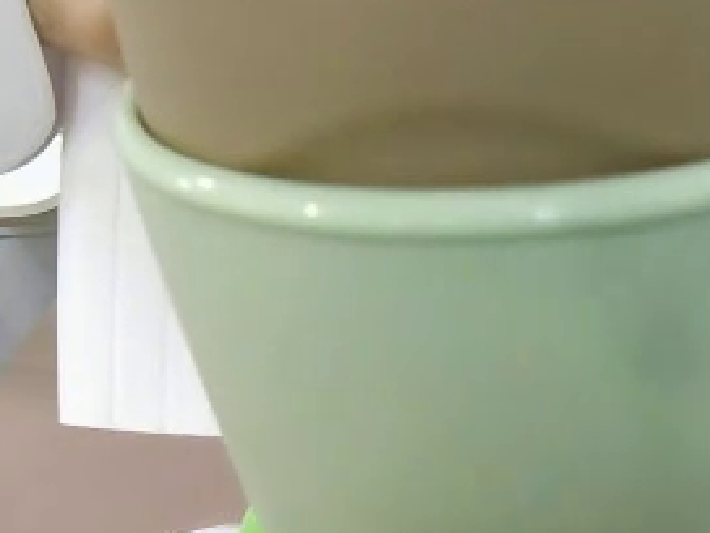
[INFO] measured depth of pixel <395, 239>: 6 centimetres
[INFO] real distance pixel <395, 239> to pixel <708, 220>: 2 centimetres
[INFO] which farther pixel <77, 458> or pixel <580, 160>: Pixel <77, 458>
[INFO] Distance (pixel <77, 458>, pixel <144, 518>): 9 centimetres
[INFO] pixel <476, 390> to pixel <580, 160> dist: 2 centimetres
